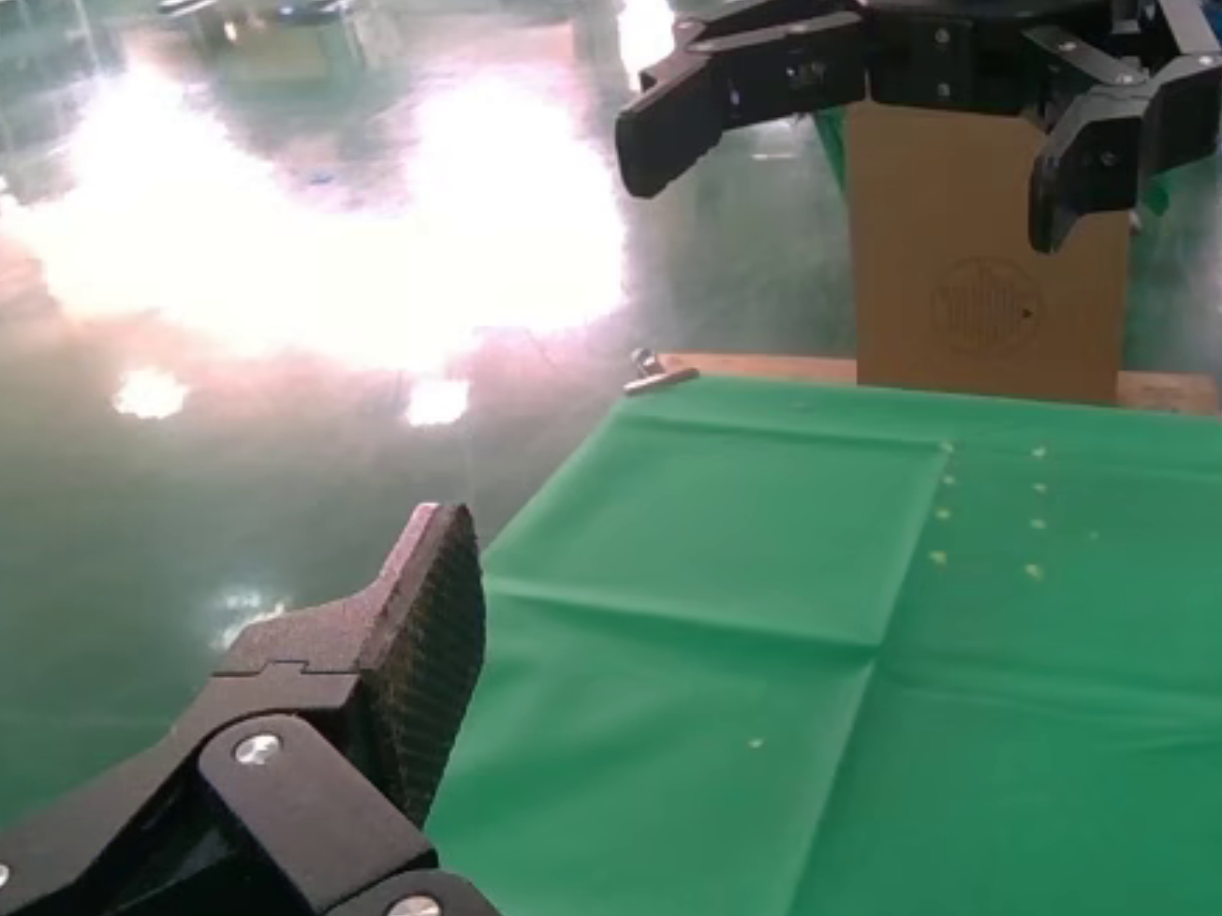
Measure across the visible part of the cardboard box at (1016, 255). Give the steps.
Physical size ≈ 39.0 cm
Edges: (853, 242), (1127, 264)
Apparent size = √((1127 − 853)² + (264 − 242)²) = 275 px
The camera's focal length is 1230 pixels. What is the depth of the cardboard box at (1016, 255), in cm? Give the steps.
Depth = focal length × physical size ÷ apparent size = 1230 × 39.0 ÷ 275 = 174.4 cm
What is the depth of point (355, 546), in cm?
210.2
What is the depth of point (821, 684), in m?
0.821
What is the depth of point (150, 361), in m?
2.634
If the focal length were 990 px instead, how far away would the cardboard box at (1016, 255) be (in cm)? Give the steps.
Depth = focal length × physical size ÷ apparent size = 990 × 39.0 ÷ 275 = 140.4 cm
